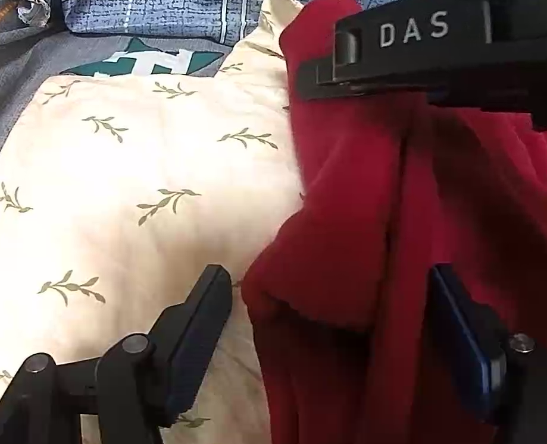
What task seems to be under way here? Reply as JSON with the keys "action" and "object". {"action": "gripping or handling", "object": "red cloth"}
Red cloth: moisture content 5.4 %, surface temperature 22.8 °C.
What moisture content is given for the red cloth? The red cloth's moisture content is given as 5.4 %.
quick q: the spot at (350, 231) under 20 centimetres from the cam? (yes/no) yes
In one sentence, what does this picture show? It shows a close-up of a black gripper at a folded red cloth, with cream sprig-patterned fabric and other textiles around it.
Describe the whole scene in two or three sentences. A bunched-up piece of dark red cloth is in front of black gripper parts, one of which is marked with the letters DAS. Beside it lies cream fabric printed with small green leafy sprigs. Grey fabric with a green and white design and some blue patterned cloth can be seen at the top.
